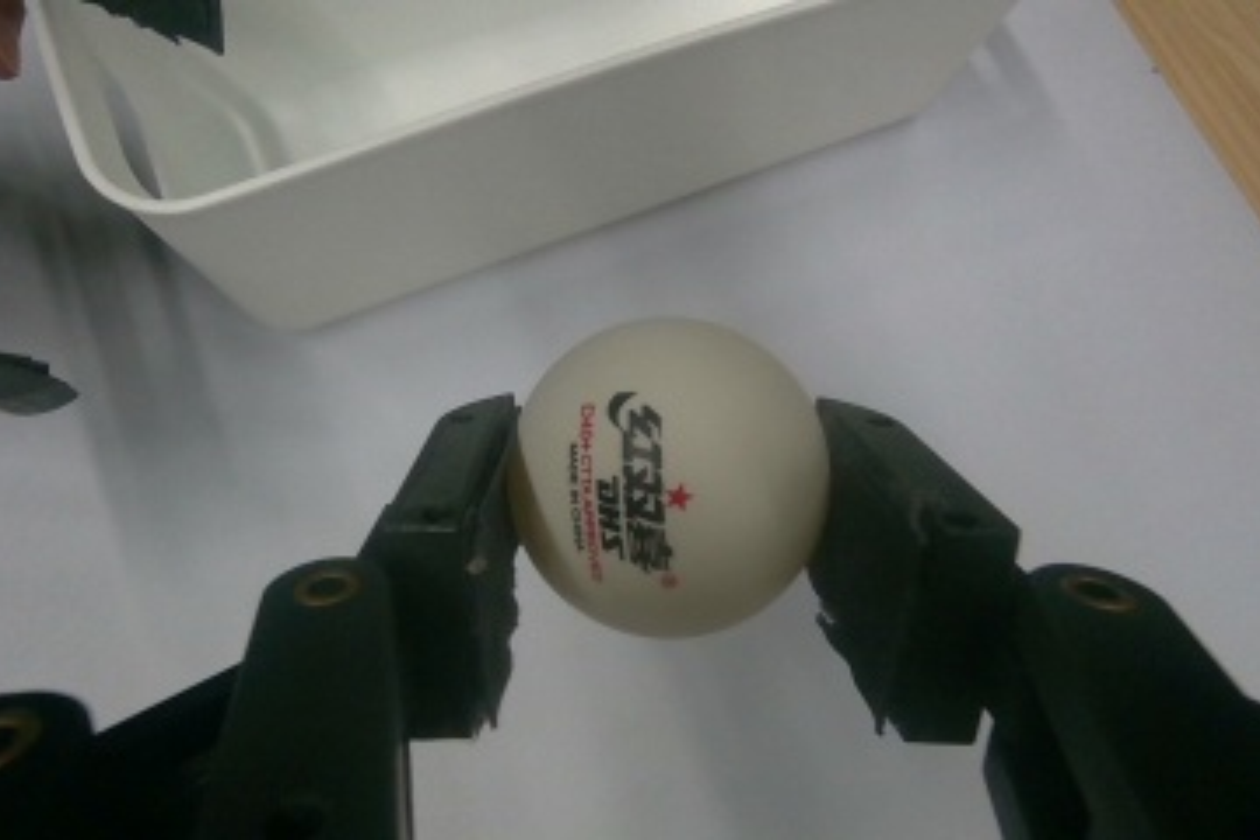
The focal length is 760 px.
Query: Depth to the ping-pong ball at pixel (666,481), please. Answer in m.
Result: Approximately 0.081 metres.
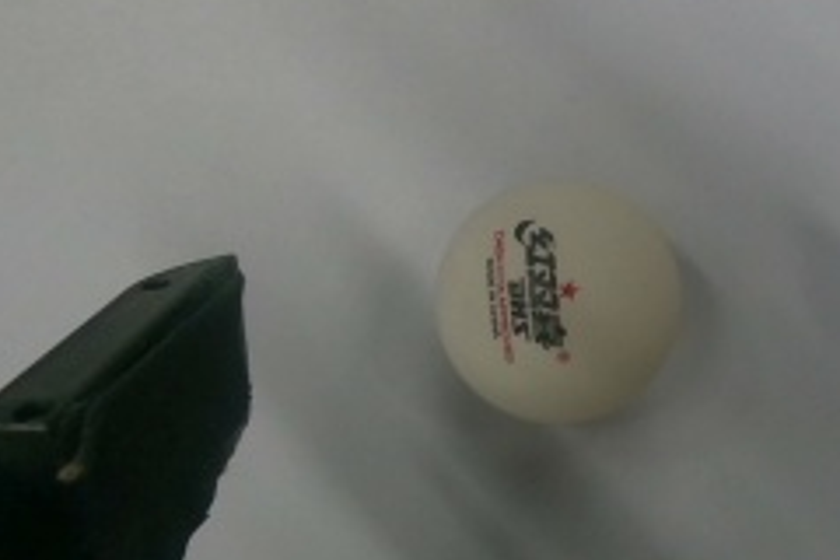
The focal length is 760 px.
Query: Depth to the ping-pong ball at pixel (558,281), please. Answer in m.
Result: Approximately 0.108 metres.
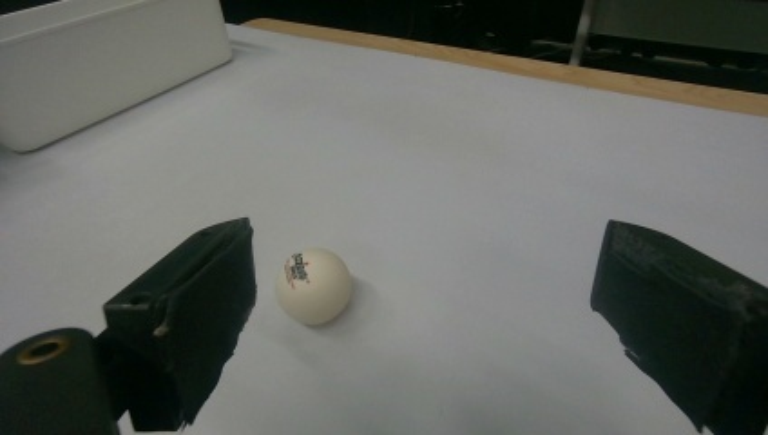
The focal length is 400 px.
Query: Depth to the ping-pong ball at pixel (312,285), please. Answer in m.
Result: Approximately 0.192 metres.
